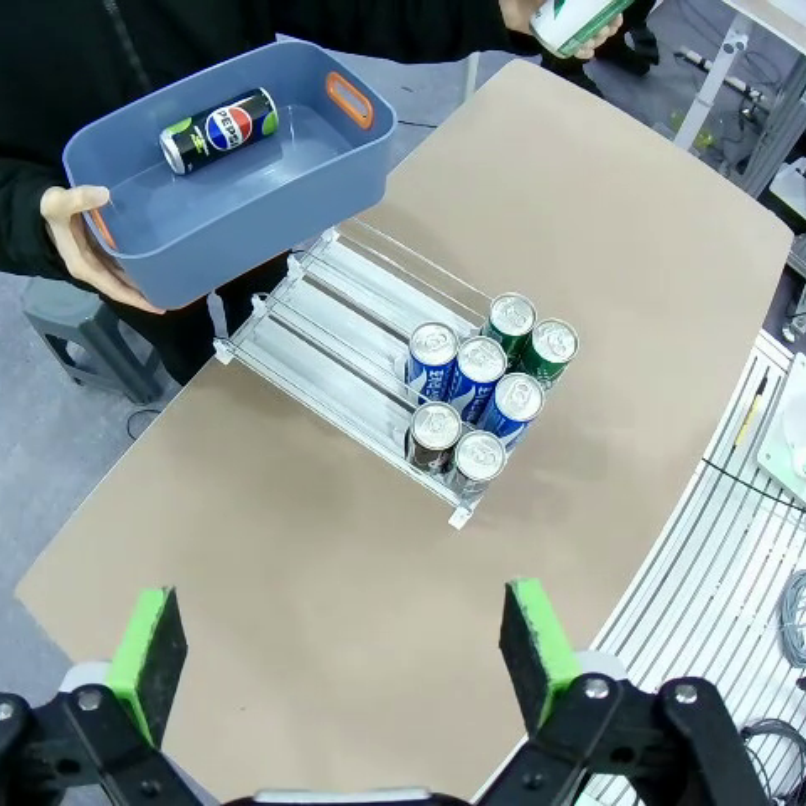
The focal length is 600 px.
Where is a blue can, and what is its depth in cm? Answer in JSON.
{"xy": [481, 356], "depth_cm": 60.5}
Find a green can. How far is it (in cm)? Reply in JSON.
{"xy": [551, 348], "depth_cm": 60.5}
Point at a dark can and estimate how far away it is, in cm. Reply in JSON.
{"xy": [197, 141], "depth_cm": 53.6}
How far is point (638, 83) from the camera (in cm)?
210.6
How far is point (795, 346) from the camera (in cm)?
167.1
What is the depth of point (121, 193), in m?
0.561
